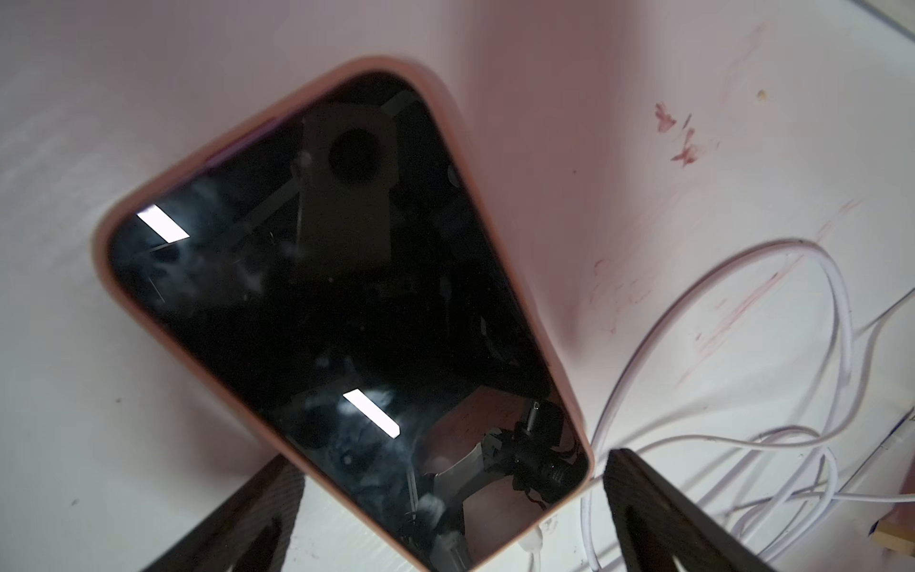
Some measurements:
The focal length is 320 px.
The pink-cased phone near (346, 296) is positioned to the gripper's left.
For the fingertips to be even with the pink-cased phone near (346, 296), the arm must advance 0.009 m.
